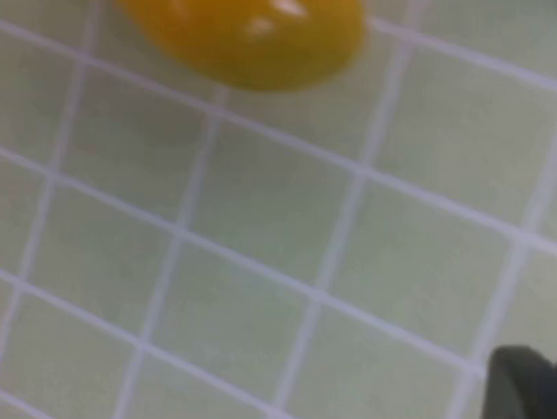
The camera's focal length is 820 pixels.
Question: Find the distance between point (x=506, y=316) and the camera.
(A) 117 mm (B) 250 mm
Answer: B

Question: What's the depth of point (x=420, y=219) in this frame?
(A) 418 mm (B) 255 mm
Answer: B

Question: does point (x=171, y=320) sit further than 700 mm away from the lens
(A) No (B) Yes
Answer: A

